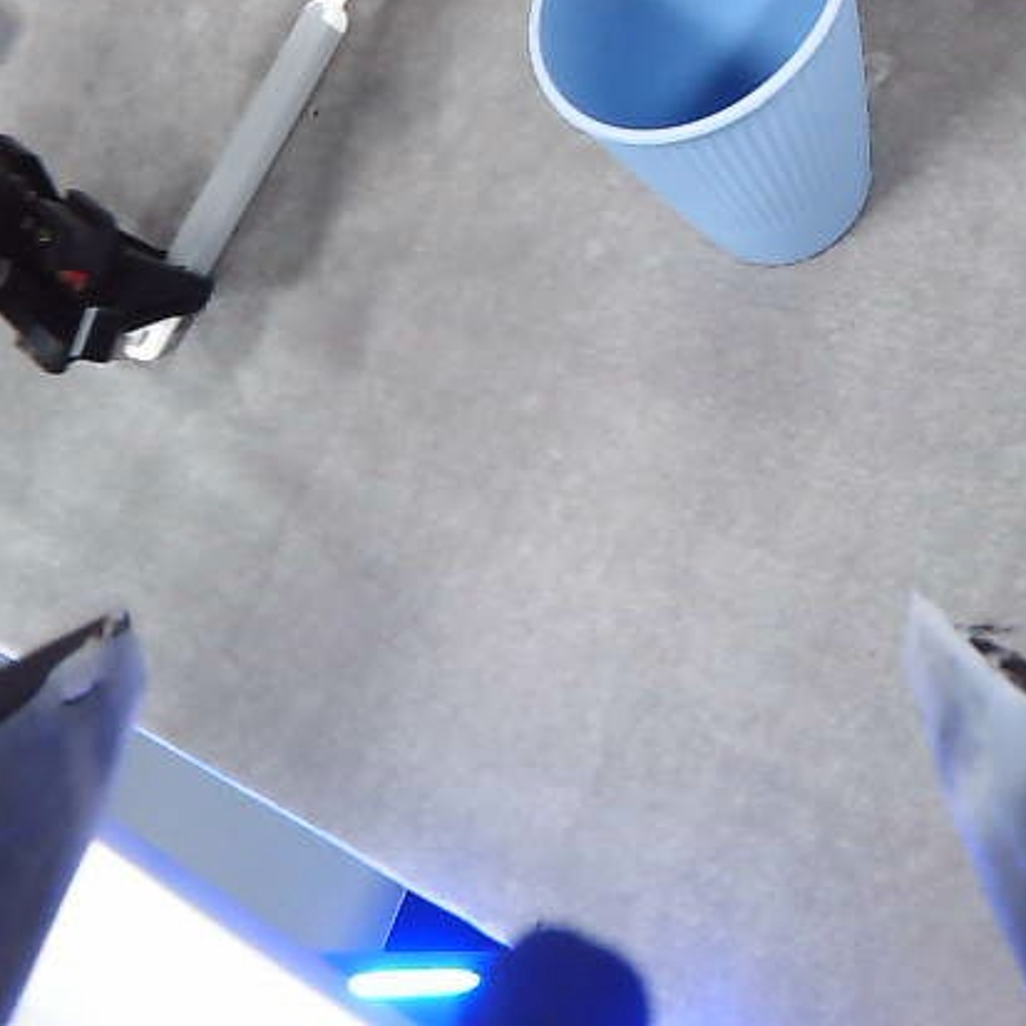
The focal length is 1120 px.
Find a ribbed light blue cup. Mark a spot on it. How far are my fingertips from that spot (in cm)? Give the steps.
Where the fingertips would meet: at (535, 642), depth: about 13.4 cm
Ribbed light blue cup: at (696, 18), depth: about 34.4 cm
Forward = object depth - fingertip depth = 34.4 - 13.4 = 21.0 cm
Right of the fingertips: about 4.9 cm
Down from the fingertips: about -15.1 cm
Total distance = sqrt(forward^2 + right^2 + down^2) = sqrt(21.0^2 + 4.9^2 + (-15.1)^2) = 26.3 cm
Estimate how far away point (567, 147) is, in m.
0.41
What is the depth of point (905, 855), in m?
0.30
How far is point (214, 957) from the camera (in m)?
0.38
